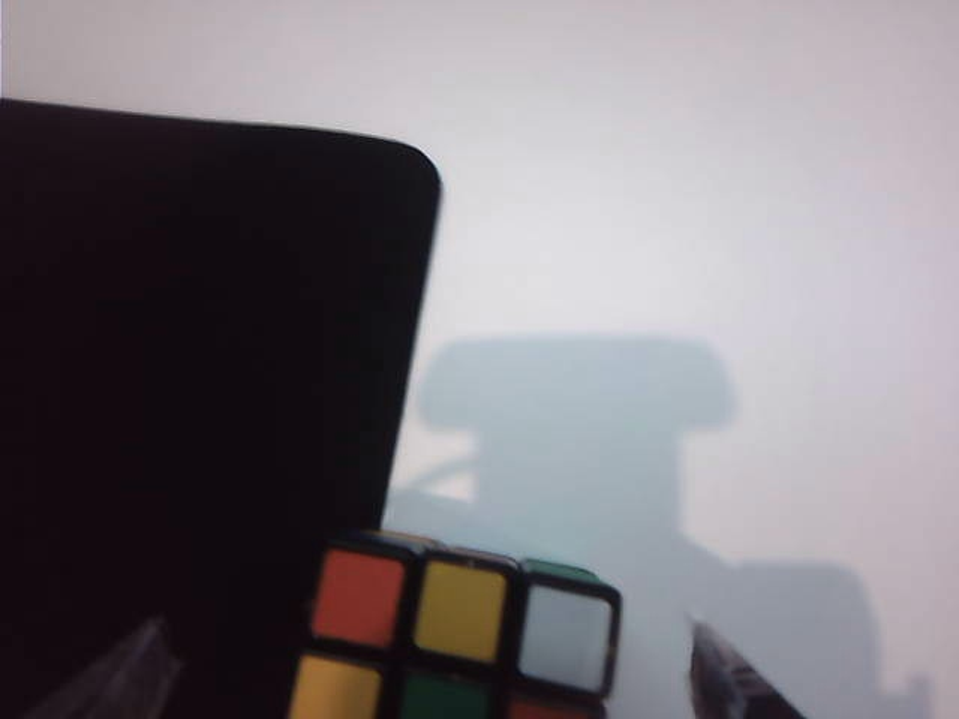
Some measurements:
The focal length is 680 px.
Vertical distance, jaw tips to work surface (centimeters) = 9.2
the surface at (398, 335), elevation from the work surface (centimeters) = 0.0
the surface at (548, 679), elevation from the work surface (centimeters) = 5.8
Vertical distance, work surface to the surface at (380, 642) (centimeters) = 5.8
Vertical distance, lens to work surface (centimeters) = 19.3
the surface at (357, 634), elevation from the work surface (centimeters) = 5.8
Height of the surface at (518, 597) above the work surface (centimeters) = 5.8
